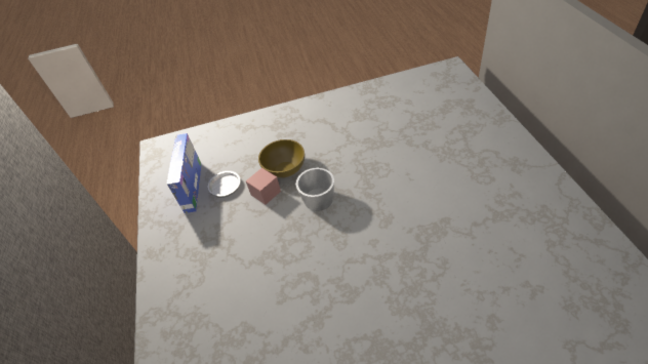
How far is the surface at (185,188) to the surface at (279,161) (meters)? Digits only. 0.192
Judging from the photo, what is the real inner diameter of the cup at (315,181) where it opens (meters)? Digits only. 0.061
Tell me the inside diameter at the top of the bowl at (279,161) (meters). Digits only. 0.085
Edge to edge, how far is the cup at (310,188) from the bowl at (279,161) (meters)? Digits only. 0.030
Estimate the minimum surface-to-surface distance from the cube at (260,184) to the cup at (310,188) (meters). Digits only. 0.043
